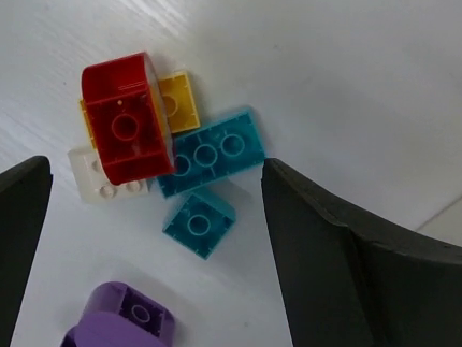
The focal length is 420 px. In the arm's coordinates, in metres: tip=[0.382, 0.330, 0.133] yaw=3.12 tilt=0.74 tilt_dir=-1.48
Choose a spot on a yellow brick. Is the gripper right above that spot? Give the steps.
Yellow brick: at (176, 91)
Going straight down, the gripper lands at: (171, 135)
Gap right in the image ≈ 0.001 m
Gap up in the image ≈ 0.019 m
Image right, in the arm's axes = (cos(yaw), sin(yaw)) = (cos(3.12), sin(3.12)) = (-1.000, 0.022)
Image up, in the arm's axes = (-sin(yaw), cos(yaw)) = (-0.022, -1.000)
Move = gap right × image right + gap up × image up = 0.001 × (-1.000, 0.022) + 0.019 × (-0.022, -1.000) = (-0.001, -0.019) m
Target = tip + move = (0.382, 0.330) + (-0.001, -0.019) = (0.381, 0.311) m
Distance to move = √((-0.001)² + (-0.019)²) = 0.019 m
Lined up (within 0.02 m)? 0.019 < 0.02, so yes
